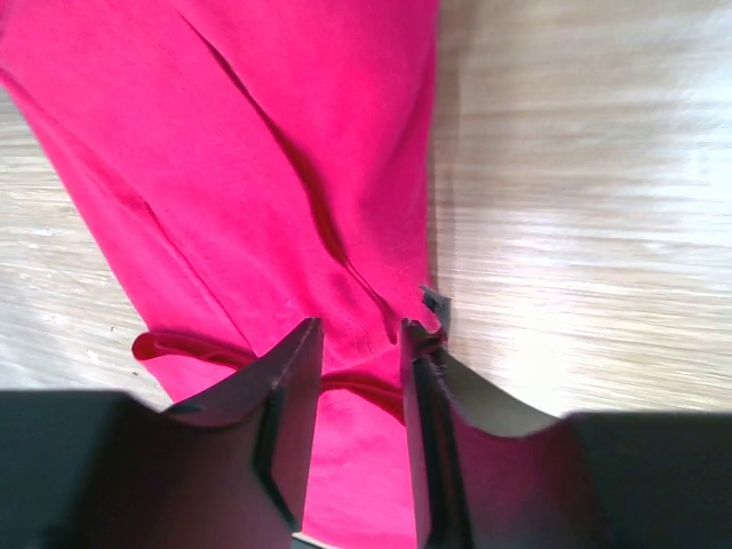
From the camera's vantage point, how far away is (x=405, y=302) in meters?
0.19

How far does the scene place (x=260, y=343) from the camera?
0.24 m

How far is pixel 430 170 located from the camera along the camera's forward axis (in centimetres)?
16.4

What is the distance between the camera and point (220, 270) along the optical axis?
0.730 ft

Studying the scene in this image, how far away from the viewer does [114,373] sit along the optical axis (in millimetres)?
388

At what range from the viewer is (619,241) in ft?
0.50

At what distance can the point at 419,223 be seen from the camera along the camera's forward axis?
17.0 centimetres

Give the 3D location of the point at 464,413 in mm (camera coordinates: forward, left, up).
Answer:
(71, -15, -22)

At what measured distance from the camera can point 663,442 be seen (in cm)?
3.3

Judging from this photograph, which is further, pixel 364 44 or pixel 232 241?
pixel 232 241

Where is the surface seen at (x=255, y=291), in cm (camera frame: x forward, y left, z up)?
(22.1, 5.5, -0.8)

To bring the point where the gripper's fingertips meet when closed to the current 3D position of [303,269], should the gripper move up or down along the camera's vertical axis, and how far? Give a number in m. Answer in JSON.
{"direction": "up", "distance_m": 0.020}

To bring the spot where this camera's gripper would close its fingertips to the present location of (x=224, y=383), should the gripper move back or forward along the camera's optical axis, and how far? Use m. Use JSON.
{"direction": "back", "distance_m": 0.059}

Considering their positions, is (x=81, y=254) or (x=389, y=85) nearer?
(x=389, y=85)

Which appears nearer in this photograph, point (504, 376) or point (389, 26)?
point (389, 26)

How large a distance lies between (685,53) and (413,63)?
0.07m

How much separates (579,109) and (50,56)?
0.22 m

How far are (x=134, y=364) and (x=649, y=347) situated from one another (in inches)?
14.01

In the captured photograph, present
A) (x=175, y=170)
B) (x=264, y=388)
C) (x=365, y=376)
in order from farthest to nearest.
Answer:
(x=365, y=376)
(x=175, y=170)
(x=264, y=388)

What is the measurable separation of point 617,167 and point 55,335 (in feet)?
1.45

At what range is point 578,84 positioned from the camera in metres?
0.13

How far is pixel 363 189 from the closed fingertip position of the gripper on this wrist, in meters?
0.05

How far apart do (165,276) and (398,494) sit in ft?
0.64

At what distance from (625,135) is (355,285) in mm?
111

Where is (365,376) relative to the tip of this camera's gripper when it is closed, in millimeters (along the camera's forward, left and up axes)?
(73, -2, -33)

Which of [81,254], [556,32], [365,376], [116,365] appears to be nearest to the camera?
[556,32]

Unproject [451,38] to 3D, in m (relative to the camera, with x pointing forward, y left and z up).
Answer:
(0.136, -0.026, 0.072)
